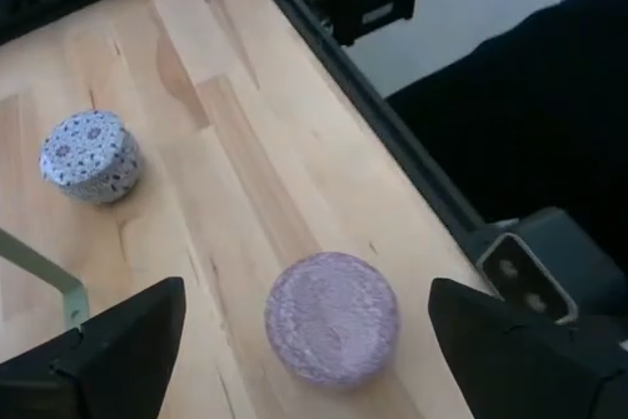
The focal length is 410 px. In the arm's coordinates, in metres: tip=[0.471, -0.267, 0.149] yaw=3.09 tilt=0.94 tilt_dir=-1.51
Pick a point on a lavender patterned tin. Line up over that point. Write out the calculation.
Lavender patterned tin: pixel (334, 319)
Where the gripper would land: (324, 367)
Gap right in the picture ≈ 0.006 m
Gap up in the picture ≈ 0.019 m
Picture right, in the arm's axes = (cos(yaw), sin(yaw)) = (cos(3.09), sin(3.09)) = (-0.999, 0.052)
Picture up, in the arm's axes = (-sin(yaw), cos(yaw)) = (-0.052, -0.999)
Move = gap right × picture right + gap up × picture up = 0.006 × (-0.999, 0.052) + 0.019 × (-0.052, -0.999) = (-0.007, -0.019) m
New position = tip + move = (0.471, -0.267) + (-0.007, -0.019) = (0.464, -0.286) m
Distance to move = √((-0.007)² + (-0.019)²) = 0.02025 m
Lined up before the move (within 0.02 m)? 0.02025 ≥ 0.02, so no
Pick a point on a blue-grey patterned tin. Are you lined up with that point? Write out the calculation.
Blue-grey patterned tin: pixel (90, 154)
Where the gripper would land: (324, 367)
Gap right in the picture ≈ -0.136 m
Gap up in the picture ≈ 0.132 m
Picture right, in the arm's axes = (cos(yaw), sin(yaw)) = (cos(3.09), sin(3.09)) = (-0.999, 0.052)
Picture up, in the arm's axes = (-sin(yaw), cos(yaw)) = (-0.052, -0.999)
Move = gap right × picture right + gap up × picture up = -0.136 × (-0.999, 0.052) + 0.132 × (-0.052, -0.999) = (0.129, -0.139) m
New position = tip + move = (0.471, -0.267) + (0.129, -0.139) = (0.600, -0.406) m
Distance to move = √(0.129² + (-0.139)²) = 0.190 m
Lined up (within 0.02 m)? 0.190 ≥ 0.02, so no
